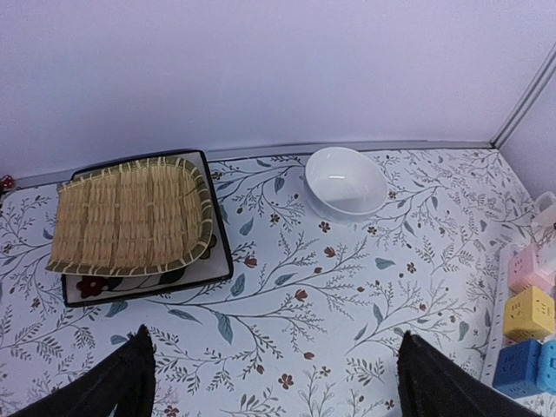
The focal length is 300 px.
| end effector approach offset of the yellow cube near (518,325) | 5.0 inches |
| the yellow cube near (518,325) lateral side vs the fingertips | Right |
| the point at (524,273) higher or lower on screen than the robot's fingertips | Higher |
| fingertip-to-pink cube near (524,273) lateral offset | Right by 14.7 inches |
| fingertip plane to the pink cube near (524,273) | 7.6 inches |
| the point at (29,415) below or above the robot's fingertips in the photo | Below |
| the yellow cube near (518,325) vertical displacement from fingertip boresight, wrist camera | Down by 7.2 inches |
